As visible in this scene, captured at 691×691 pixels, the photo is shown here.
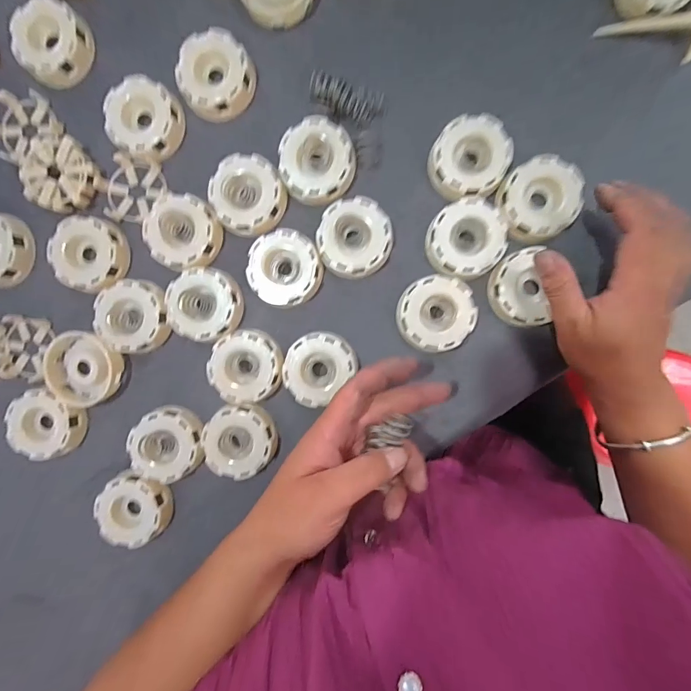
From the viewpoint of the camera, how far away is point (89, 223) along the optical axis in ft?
1.12

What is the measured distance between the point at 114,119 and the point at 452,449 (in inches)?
17.98

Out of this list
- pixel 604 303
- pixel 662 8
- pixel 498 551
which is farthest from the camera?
pixel 662 8

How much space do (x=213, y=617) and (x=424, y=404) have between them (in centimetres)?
20.6

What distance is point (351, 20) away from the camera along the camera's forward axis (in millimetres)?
369

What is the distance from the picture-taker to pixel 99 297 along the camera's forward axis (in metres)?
0.34

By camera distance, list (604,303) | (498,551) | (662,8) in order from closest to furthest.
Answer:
(498,551) < (604,303) < (662,8)

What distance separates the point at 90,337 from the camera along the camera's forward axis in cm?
35.0

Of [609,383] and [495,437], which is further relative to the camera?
[495,437]

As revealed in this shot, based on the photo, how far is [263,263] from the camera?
1.091ft

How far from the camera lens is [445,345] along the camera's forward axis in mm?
325

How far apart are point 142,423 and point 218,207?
8.13 inches

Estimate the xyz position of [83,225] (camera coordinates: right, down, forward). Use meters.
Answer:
(-0.237, -0.109, 0.341)

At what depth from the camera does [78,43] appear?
1.115ft

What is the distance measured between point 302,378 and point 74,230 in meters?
0.25

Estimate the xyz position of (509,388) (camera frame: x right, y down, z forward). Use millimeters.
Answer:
(150, 40, 345)

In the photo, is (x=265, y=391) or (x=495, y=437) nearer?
(x=265, y=391)

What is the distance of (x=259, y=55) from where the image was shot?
356 mm

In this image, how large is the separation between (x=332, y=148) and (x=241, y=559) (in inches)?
12.73

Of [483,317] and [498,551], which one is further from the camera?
[483,317]

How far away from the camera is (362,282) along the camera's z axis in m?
0.37

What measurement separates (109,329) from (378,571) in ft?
0.99

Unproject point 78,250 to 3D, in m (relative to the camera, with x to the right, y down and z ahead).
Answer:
(-0.247, -0.088, 0.349)
